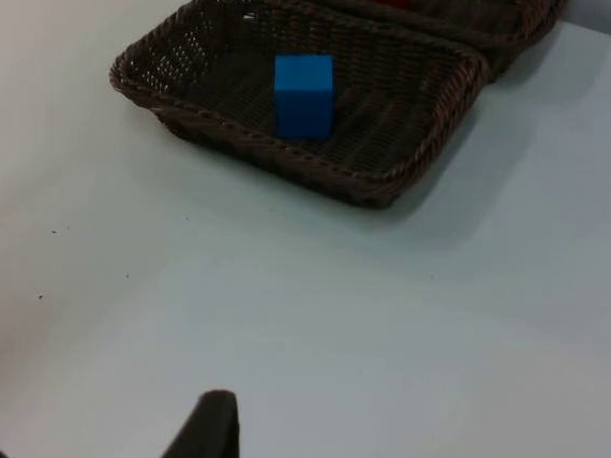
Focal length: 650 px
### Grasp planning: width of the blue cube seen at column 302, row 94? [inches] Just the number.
1.9

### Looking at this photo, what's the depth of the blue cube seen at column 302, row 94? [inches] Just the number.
21.2

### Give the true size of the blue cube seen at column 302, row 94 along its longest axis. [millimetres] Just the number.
69

